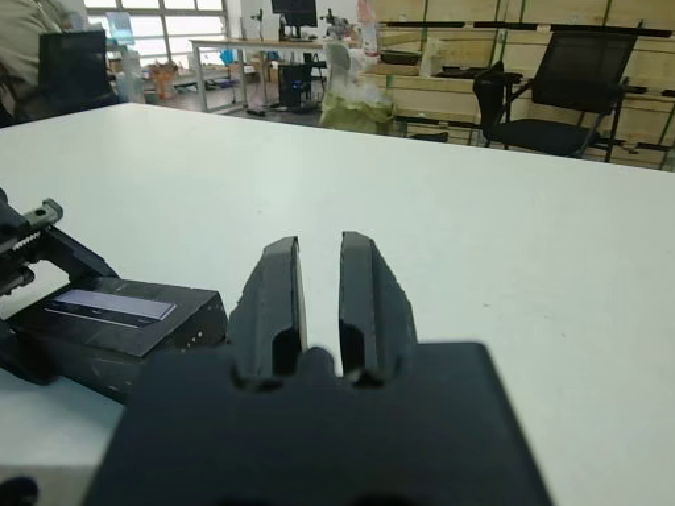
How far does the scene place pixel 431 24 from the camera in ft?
8.827

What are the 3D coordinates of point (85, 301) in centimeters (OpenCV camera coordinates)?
(-14.1, 2.7, 21.4)

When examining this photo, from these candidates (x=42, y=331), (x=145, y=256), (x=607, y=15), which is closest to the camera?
(x=42, y=331)

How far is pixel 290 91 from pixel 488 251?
4047 mm

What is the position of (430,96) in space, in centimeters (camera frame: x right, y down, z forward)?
(62.4, -105.1, 267.2)

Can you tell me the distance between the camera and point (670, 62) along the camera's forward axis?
6.912 feet

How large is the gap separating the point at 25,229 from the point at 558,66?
2.503 metres

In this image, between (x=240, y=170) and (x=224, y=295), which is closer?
(x=224, y=295)

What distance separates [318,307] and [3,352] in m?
0.174

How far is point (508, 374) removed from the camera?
8.60 inches

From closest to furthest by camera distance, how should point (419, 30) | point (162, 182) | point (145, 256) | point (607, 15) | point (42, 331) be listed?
point (42, 331) < point (145, 256) < point (162, 182) < point (607, 15) < point (419, 30)

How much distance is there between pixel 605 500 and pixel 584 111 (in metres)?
2.382

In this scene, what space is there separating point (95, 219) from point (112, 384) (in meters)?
0.256

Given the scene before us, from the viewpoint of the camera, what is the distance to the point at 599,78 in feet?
6.492

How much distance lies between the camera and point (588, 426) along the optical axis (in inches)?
7.50

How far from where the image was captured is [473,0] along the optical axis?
8.245ft

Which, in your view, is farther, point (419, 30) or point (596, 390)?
point (419, 30)

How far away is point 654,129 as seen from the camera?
222.9 centimetres

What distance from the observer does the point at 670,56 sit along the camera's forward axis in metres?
2.097

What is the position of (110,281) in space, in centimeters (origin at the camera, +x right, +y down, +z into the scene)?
(-13.6, 1.7, 23.0)

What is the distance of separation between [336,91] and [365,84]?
0.203m

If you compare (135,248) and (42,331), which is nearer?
(42,331)

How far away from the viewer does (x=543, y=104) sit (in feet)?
7.453
